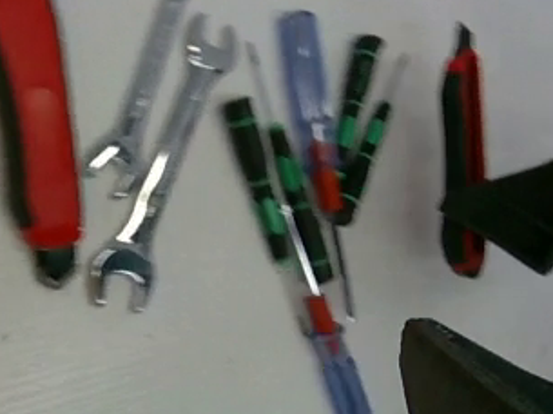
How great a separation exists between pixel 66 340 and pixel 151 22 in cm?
16.9

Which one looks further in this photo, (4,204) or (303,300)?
(303,300)

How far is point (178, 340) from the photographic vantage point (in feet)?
1.191

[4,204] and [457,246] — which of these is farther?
[457,246]

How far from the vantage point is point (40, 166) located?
11.90 inches

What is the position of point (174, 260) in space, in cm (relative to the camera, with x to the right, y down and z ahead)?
(-5.3, 2.8, 36.6)

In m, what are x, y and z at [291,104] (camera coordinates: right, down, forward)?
(0.008, -0.061, 0.433)

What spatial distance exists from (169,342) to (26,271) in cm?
8.6

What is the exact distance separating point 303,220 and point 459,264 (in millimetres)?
117

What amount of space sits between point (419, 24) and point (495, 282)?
8.12 inches

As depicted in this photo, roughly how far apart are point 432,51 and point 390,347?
219mm

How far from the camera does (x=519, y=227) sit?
424 millimetres

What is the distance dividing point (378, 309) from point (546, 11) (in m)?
0.349

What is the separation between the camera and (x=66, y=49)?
336 mm

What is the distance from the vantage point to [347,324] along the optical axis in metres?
0.451

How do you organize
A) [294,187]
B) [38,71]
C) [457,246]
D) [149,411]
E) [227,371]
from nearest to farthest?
[38,71]
[149,411]
[227,371]
[294,187]
[457,246]

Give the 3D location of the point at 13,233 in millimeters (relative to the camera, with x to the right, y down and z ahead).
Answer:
(-118, 12, 309)

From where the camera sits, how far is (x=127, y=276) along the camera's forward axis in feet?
1.133

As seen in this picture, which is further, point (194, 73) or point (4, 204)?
point (194, 73)

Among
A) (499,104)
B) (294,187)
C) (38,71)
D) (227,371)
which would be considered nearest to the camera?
(38,71)

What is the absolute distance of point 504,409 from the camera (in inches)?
3.89

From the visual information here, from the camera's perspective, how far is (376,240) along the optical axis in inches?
18.77

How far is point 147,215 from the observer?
0.356 meters
